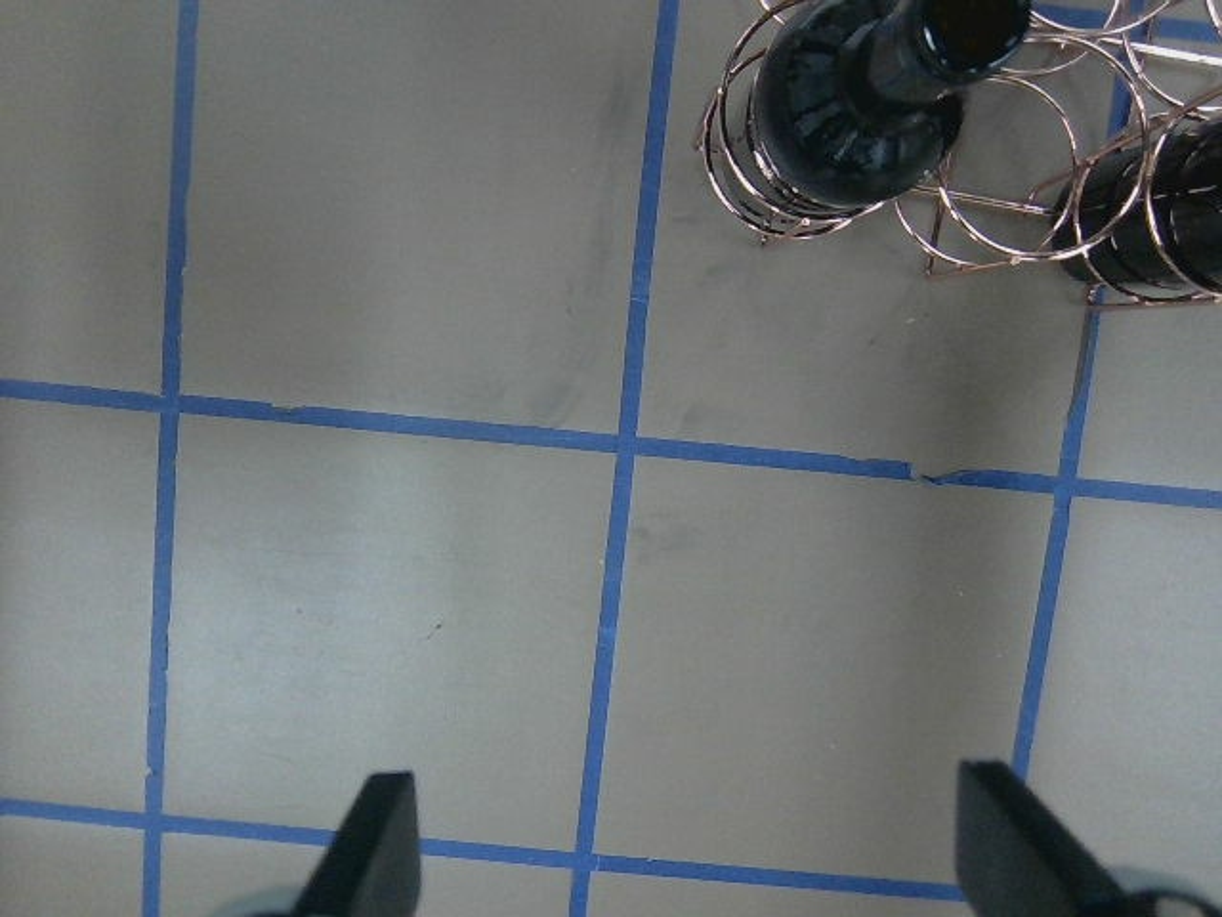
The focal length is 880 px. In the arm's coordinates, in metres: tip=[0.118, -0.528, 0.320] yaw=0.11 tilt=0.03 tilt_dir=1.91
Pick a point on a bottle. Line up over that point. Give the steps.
Bottle: pixel (854, 115)
Spot straight below the gripper: (644, 530)
Error right in the picture ≈ 0.065 m
Error up in the picture ≈ 0.158 m
Picture right, in the arm's axes = (cos(yaw), sin(yaw)) = (cos(0.11), sin(0.11)) = (0.994, 0.110)
Picture up, in the arm's axes = (-sin(yaw), cos(yaw)) = (-0.110, 0.994)
Move = error right × picture right + error up × picture up = 0.065 × (0.994, 0.110) + 0.158 × (-0.110, 0.994) = (0.047, 0.164) m
Target = tip + move = (0.118, -0.528) + (0.047, 0.164) = (0.165, -0.364) m
Distance to move = √(0.047² + 0.164²) = 0.171 m
Already lined up (within 0.02 m)? 0.171 ≥ 0.02, so no
